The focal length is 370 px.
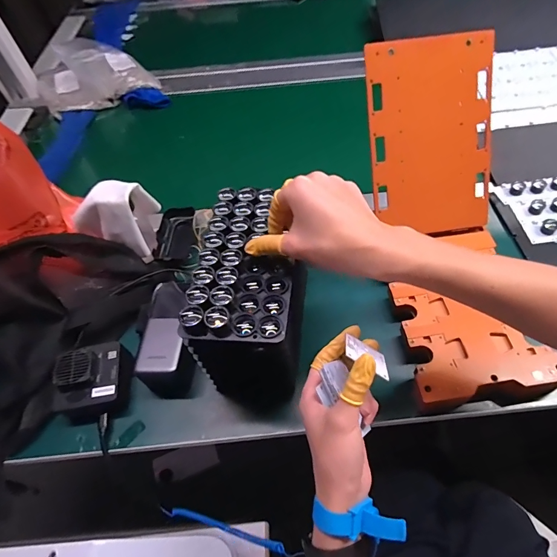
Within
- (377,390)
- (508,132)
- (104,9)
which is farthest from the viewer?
(104,9)

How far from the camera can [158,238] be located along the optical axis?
59.5 cm

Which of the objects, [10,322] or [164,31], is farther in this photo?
[164,31]

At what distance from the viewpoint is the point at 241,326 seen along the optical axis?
350 millimetres

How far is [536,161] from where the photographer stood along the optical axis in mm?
669

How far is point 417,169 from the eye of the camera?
1.604 ft

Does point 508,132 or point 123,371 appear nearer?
point 123,371

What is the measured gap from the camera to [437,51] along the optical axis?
1.516ft

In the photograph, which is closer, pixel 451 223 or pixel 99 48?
pixel 451 223

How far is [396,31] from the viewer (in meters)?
1.161

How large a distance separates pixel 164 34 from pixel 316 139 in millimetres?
606

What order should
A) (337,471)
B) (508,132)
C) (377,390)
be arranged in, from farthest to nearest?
(508,132)
(377,390)
(337,471)

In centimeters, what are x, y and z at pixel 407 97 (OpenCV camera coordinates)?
(16.4, -22.1, 47.3)

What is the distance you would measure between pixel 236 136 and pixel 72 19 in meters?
0.544

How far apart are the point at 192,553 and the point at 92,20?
4.378ft

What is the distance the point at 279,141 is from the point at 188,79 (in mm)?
276

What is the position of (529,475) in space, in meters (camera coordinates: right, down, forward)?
(0.553, 0.435, 0.732)

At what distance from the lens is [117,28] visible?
3.841 ft

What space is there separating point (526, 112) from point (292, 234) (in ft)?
2.132

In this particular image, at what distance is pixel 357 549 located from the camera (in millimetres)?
288

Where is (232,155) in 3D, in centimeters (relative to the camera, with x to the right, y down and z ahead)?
(-12.3, -34.3, 111.2)

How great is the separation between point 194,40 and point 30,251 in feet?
3.450

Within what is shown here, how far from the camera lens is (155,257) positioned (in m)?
0.571
